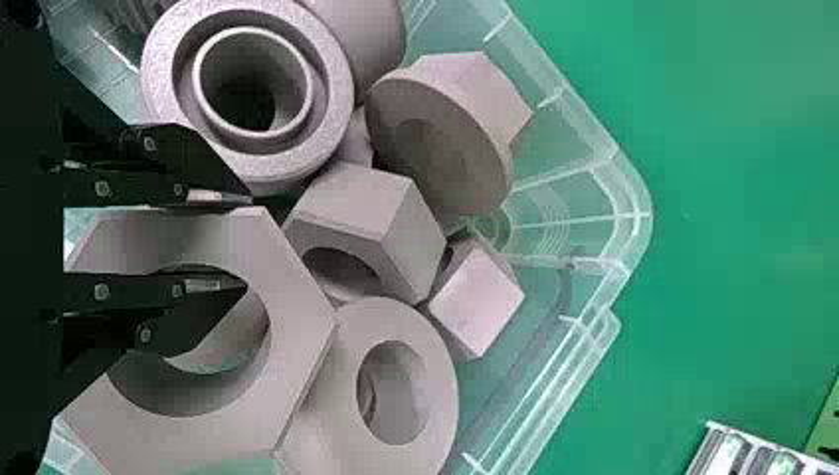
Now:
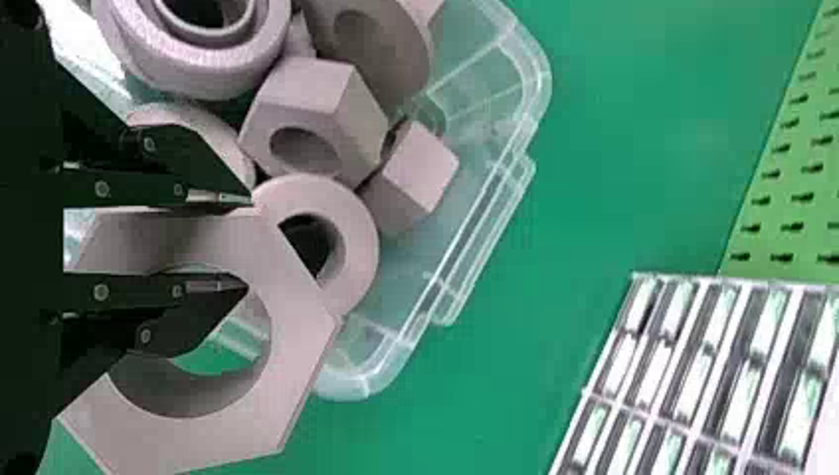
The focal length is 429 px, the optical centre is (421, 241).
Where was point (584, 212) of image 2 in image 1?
[658, 342]
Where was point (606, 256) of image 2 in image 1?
[679, 396]
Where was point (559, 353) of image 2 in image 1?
out of view
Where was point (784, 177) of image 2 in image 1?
out of view
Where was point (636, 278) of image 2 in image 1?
[712, 428]
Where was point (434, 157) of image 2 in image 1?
[495, 289]
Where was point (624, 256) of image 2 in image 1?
[701, 398]
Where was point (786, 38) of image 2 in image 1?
out of view
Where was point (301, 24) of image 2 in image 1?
[361, 123]
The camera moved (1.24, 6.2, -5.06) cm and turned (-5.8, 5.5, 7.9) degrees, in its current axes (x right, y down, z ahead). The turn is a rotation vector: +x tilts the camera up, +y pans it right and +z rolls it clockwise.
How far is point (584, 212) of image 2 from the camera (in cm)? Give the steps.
Same point in image 1: (658, 342)
Lens distortion: small
With the camera's turn undone = (658, 342) rotated by (5.8, -5.5, -7.9) degrees = (612, 265)
Parallax in y = 265 - 212 = 53 px
Pixels from centre = 265 - 241 = 24 px
Depth = (focal length * move down - pixels from centre * move ahead) / parallax = (429 * 6.2 - 24 * (-5.06)) / 53 = (2659.8 - (-121.44)) / 53 = 2781.24 / 53 = 52.5 cm
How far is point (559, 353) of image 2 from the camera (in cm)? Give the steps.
Same point in image 1: out of view, so can't triangulate
Estimated depth ~ 49.5 cm
